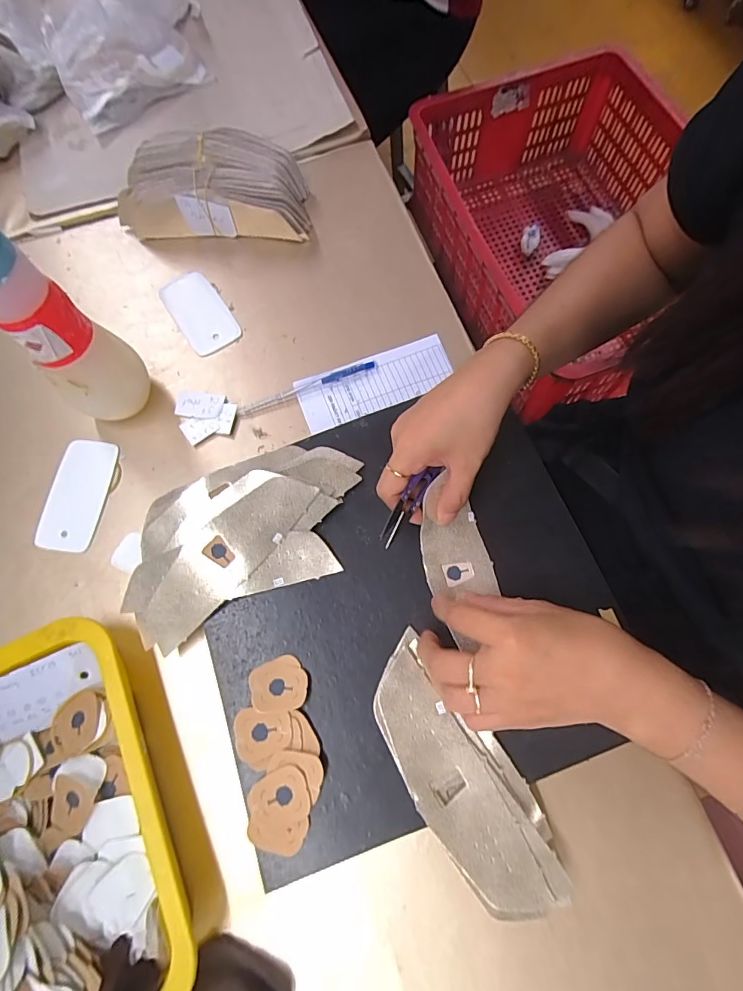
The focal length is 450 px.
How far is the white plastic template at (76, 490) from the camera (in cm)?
40.3
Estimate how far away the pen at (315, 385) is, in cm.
42.9
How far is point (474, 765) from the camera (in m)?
0.294
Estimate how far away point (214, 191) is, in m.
0.445
